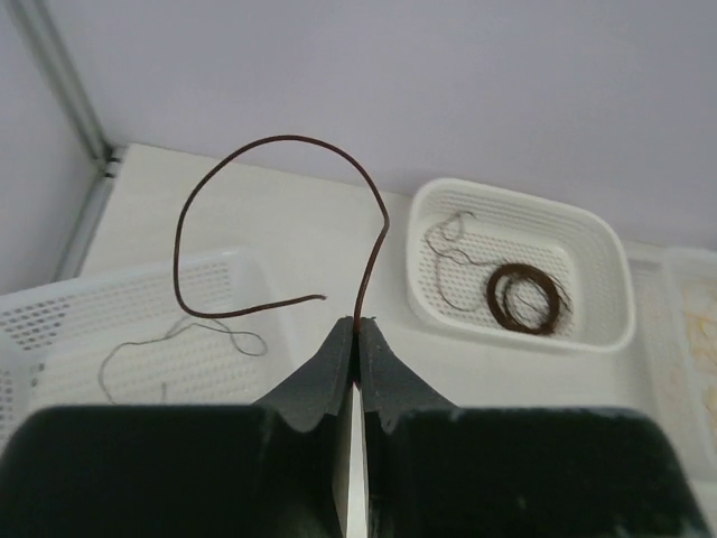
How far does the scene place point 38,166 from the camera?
55.8 cm

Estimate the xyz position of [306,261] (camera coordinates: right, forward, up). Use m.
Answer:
(-0.082, 0.663, 0.022)

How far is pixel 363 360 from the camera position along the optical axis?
0.340 feet

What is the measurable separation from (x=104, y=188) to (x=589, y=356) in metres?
0.802

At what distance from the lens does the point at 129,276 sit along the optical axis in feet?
1.665

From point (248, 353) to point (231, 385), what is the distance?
45 millimetres

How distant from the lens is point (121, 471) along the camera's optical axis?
30 millimetres

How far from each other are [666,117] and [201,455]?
2.278 feet

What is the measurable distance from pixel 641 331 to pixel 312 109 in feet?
2.088

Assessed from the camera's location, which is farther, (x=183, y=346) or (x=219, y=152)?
(x=219, y=152)

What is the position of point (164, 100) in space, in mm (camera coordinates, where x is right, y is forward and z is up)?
(-270, 597, 240)

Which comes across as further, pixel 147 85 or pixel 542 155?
pixel 542 155

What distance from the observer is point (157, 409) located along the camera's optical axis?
0.033m

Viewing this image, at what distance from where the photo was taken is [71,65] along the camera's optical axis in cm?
54.8

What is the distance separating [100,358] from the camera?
541 millimetres

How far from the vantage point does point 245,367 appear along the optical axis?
574 mm

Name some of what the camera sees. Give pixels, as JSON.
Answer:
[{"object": "brown strand", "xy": [283, 138]}]

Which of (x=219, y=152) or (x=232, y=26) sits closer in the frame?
(x=232, y=26)
